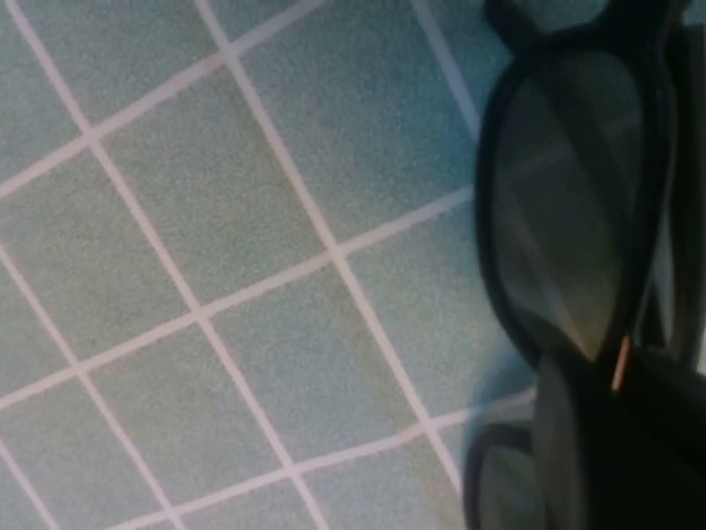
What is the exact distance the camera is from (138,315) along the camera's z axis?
168 millimetres

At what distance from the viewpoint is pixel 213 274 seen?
160 millimetres

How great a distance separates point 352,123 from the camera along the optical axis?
142 mm

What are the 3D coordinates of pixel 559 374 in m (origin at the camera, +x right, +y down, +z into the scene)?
(0.034, 0.016, 0.110)

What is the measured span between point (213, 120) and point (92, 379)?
0.08 m

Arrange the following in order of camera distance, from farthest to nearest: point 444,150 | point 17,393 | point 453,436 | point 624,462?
1. point 17,393
2. point 453,436
3. point 444,150
4. point 624,462

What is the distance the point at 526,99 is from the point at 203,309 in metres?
0.09

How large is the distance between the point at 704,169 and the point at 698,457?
0.196 ft

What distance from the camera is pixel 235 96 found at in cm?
14.5

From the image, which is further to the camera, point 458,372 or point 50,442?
point 50,442

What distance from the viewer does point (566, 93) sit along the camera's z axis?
0.429 feet

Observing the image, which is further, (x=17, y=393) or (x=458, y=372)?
(x=17, y=393)

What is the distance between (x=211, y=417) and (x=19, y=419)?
57 mm

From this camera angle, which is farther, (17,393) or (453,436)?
(17,393)

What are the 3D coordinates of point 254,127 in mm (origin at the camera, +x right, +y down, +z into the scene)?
(-21, -33, 146)

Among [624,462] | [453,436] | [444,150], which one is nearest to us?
[624,462]

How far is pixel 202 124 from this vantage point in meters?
0.15

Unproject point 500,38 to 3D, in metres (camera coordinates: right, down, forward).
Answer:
(0.029, -0.047, 0.131)

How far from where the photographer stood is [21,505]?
196mm

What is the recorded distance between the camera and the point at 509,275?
0.15m

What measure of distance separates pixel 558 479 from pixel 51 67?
5.34 inches

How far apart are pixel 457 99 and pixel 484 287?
0.133ft

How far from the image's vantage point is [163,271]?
162 mm
